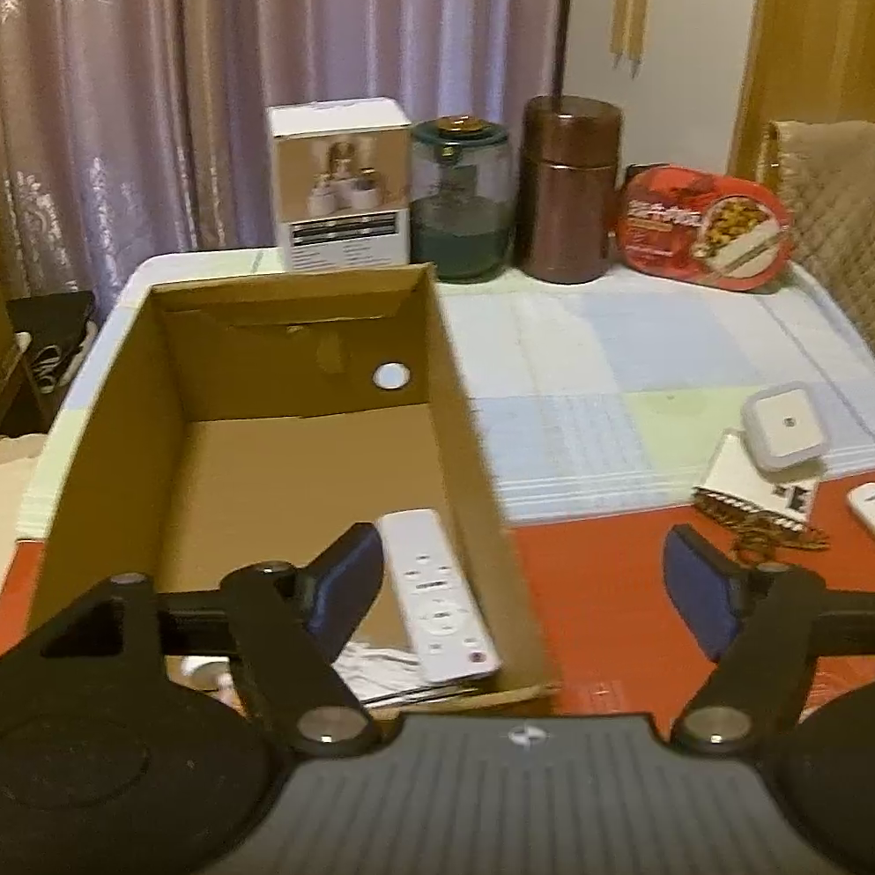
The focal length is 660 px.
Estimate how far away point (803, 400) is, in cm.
49.6
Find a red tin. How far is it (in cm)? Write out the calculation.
Location: (707, 226)
Endpoints: (694, 284), (717, 174)
Size in pixels = √((717 − 694)² + (284 − 174)²) = 112 px
Physical size ≈ 13.1 cm
Distance = focal length × physical size ÷ size in pixels = 660 × 13.1 ÷ 112 = 77.2 cm
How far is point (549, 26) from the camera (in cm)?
137.9
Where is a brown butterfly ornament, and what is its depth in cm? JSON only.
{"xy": [764, 527], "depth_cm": 43.8}
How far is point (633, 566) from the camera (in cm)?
42.2
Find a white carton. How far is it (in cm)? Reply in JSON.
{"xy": [341, 181], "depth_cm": 59.4}
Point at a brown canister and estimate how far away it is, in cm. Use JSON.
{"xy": [571, 186], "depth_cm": 67.4}
